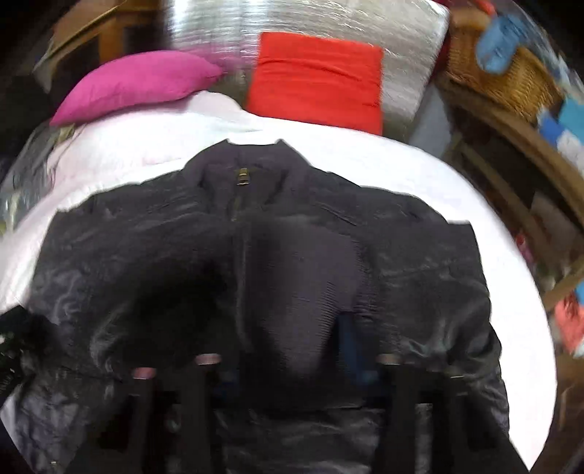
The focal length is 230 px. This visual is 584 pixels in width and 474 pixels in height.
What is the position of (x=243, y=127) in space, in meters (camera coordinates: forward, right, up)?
(0.388, -0.105, 0.257)

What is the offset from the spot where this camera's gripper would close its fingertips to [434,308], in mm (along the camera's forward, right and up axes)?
(33, 118, -8)

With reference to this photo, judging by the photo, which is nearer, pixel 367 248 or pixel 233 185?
pixel 367 248

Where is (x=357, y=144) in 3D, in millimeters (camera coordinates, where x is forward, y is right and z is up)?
(431, 133, 241)

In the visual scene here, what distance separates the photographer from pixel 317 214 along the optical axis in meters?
0.232

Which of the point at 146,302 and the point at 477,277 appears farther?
the point at 477,277

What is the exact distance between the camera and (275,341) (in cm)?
10.2

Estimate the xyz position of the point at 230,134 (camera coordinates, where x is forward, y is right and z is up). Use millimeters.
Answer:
(371, -124, 232)

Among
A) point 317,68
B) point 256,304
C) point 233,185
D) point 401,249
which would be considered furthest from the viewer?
point 317,68

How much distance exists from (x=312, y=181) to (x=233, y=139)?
8.51 inches

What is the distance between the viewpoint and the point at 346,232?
22.2 cm

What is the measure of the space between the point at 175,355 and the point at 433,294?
0.205m

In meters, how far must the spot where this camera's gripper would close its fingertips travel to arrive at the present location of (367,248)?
0.115

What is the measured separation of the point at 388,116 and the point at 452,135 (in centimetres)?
33.0

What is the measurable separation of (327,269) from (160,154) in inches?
15.23

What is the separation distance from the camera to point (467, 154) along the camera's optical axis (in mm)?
663

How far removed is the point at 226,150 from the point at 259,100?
0.343 m

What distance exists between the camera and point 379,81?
503 millimetres

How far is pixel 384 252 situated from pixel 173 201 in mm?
233

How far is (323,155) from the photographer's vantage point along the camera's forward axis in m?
0.370

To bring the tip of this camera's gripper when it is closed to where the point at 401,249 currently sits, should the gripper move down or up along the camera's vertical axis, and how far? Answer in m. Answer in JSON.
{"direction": "up", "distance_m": 0.043}

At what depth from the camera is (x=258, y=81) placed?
491 mm

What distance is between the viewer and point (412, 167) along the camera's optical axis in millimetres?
419

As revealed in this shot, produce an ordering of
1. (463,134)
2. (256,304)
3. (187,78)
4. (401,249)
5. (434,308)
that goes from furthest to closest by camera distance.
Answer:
(463,134)
(187,78)
(401,249)
(434,308)
(256,304)

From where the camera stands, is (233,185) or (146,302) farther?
(233,185)

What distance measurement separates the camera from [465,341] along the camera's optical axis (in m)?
0.136

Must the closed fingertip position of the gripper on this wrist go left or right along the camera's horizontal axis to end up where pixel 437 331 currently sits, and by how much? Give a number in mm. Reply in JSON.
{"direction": "right", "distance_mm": 114}
